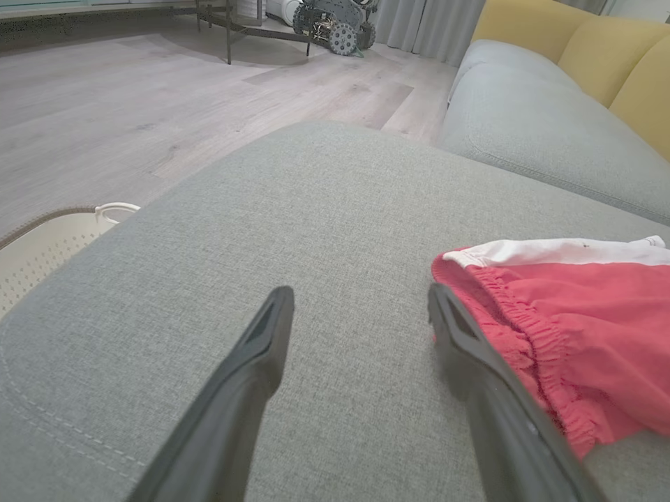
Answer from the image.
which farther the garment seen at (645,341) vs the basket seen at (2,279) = basket
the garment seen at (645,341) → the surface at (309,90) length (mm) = 1822
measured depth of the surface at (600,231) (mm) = 342
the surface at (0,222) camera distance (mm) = 744
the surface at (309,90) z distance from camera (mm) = 1754
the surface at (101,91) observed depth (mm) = 1301
